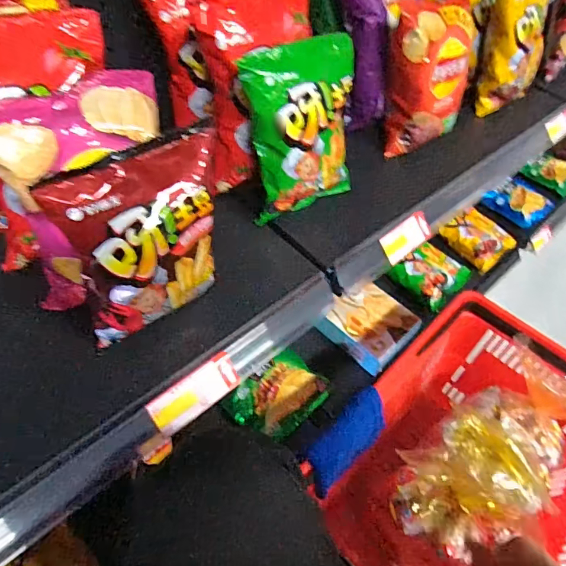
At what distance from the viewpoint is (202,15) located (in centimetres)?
44.8

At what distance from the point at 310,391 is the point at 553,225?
2.687 feet

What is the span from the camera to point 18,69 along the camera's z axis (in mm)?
409

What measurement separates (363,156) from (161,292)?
465 millimetres

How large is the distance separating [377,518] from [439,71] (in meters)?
0.693

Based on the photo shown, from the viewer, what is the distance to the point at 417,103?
0.638 meters

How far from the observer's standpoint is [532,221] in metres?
1.094

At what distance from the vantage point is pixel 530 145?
833 mm

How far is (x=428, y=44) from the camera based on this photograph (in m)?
0.581

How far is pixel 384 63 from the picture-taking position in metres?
0.657

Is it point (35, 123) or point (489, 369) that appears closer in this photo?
point (35, 123)

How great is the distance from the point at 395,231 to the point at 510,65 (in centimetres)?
39.8

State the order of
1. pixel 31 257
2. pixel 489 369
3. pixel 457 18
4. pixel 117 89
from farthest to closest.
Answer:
1. pixel 489 369
2. pixel 457 18
3. pixel 31 257
4. pixel 117 89

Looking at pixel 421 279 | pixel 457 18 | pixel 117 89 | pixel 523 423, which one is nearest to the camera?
pixel 117 89

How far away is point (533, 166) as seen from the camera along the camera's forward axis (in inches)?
48.07

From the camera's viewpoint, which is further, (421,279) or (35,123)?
(421,279)

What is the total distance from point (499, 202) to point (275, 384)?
0.773 m

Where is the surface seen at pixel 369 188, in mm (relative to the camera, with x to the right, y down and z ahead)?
(148, -161, 754)

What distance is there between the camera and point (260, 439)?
28.51 inches

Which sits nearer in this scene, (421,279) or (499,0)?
(499,0)

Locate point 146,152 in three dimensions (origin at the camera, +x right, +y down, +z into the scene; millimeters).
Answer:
(-109, -104, 352)

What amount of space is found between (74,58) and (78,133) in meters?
0.115

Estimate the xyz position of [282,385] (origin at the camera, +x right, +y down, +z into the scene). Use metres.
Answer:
(-0.001, 0.172, 0.743)
